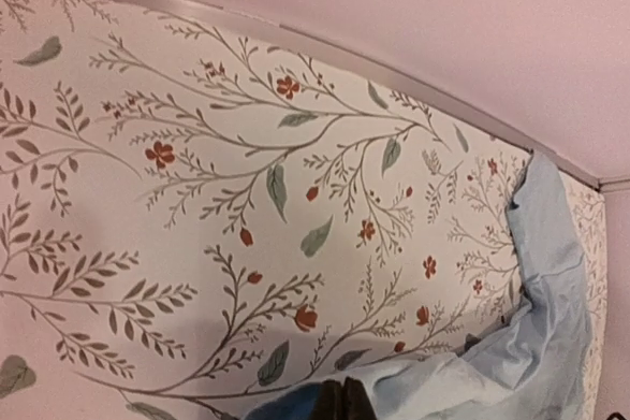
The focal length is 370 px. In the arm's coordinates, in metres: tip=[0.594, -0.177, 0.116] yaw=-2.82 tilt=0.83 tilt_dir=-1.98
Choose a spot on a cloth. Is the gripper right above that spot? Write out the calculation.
Cloth: pixel (495, 406)
Where the gripper would land: (218, 326)
Gap right in the image: about 0.283 m
Gap up in the image: about -0.126 m
Image right, in the arm's axes = (cos(yaw), sin(yaw)) = (cos(-2.82), sin(-2.82)) = (-0.949, -0.316)
Image up, in the arm's axes = (-sin(yaw), cos(yaw)) = (0.316, -0.949)
Move = gap right * image right + gap up * image up = 0.283 * (-0.949, -0.316) + (-0.126) * (0.316, -0.949) = (-0.308, 0.030) m
Target = tip + move = (0.594, -0.177) + (-0.308, 0.030) = (0.286, -0.147) m
Distance to move = sqrt((-0.308)^2 + 0.030^2) = 0.309 m
Lined up (within 0.02 m)? 0.309 >= 0.02, so no
